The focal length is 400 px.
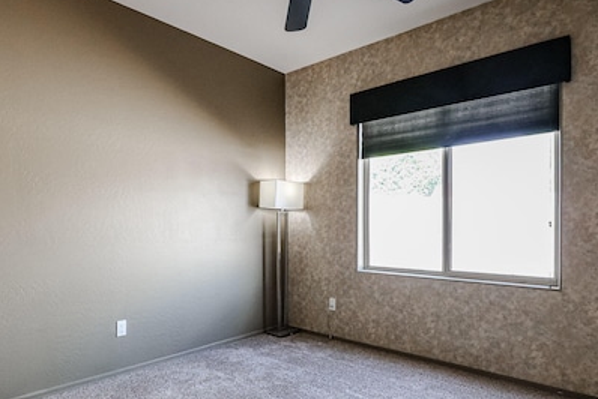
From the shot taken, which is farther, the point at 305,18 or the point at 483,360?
the point at 483,360

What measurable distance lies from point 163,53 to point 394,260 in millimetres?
2692

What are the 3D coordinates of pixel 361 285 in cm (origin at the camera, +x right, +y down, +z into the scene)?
(58, 82, 375)

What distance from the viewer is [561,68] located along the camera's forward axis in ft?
9.10

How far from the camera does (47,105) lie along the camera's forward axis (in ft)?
8.73

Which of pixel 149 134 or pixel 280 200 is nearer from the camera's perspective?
pixel 149 134

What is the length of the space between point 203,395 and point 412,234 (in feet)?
7.18

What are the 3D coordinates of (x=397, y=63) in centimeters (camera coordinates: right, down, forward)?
(86, -118, 365)

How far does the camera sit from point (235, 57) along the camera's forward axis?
398 cm

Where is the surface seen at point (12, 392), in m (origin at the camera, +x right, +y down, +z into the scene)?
(-1.79, 1.21, 2.36)

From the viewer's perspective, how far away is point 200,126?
3617mm

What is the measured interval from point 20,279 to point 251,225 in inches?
80.0

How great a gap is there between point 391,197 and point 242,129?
158 cm

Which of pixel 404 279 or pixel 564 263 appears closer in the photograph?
pixel 564 263

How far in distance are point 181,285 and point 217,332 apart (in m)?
0.61

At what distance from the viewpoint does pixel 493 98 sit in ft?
10.2

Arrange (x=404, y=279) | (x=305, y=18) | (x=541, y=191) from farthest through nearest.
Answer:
(x=404, y=279) → (x=541, y=191) → (x=305, y=18)

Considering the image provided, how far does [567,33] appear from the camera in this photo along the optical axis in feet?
9.15

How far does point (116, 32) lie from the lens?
121 inches

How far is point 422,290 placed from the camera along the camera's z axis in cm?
336

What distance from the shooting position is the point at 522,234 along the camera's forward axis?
2998 millimetres

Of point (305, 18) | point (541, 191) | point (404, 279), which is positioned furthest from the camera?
point (404, 279)

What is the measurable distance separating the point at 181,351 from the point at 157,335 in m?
0.30
